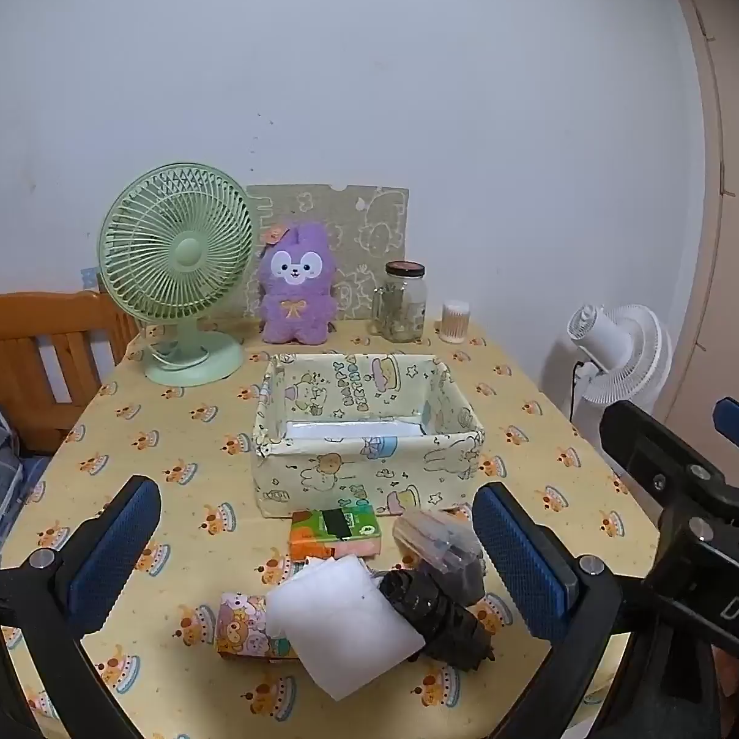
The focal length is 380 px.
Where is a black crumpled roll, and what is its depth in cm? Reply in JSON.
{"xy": [433, 620], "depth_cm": 20.2}
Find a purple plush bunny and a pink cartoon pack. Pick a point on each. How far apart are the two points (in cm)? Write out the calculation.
Purple plush bunny: pixel (297, 287), depth ≈ 64.1 cm
Pink cartoon pack: pixel (243, 626), depth ≈ 21.6 cm
Offset across the image ≈ 32.4 cm
Depth offset = 64.1 - 21.6 = 42.5 cm
Straight-line distance = √(offset across the image² + depth offset²) = √(32.4² + 42.5²) = 53.4 cm
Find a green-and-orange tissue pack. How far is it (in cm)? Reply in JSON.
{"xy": [336, 533], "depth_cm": 27.6}
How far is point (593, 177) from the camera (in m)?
0.642
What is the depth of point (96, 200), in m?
0.612
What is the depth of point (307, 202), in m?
0.666
